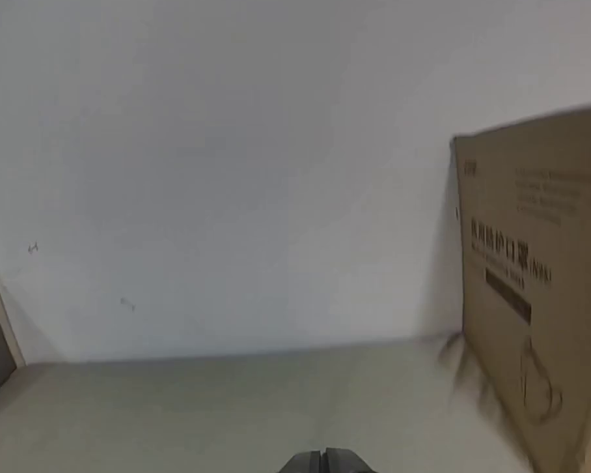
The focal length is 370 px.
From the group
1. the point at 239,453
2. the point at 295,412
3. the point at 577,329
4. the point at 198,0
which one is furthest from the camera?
the point at 198,0

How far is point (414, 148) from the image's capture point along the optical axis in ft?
2.655

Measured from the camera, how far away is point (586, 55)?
67.4 centimetres

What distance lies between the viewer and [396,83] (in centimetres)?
78.7

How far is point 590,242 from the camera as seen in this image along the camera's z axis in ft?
1.009

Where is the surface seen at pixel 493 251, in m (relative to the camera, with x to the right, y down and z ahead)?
(0.367, 0.018, 0.624)

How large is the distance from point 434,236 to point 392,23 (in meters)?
0.514

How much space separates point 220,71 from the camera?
0.846 meters

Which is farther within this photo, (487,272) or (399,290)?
(399,290)

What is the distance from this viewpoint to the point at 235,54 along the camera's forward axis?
2.733 feet

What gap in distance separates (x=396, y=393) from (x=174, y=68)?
91.9cm

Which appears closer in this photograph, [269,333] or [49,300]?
[269,333]

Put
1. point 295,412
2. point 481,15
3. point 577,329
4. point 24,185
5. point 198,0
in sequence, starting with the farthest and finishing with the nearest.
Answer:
point 24,185, point 198,0, point 481,15, point 295,412, point 577,329

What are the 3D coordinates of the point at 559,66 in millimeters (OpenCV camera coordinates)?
(622, -448, 699)

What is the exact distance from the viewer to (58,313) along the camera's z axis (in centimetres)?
106.8

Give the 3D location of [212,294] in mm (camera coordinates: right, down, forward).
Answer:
(-221, 149, 956)

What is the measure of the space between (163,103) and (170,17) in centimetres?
23.5

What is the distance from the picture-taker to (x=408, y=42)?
76.3 cm

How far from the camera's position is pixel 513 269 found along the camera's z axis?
52.8 centimetres

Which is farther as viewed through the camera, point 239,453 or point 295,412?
point 295,412

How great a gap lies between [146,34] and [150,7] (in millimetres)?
79

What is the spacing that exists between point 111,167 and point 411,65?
79.8cm

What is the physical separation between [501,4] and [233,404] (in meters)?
1.114
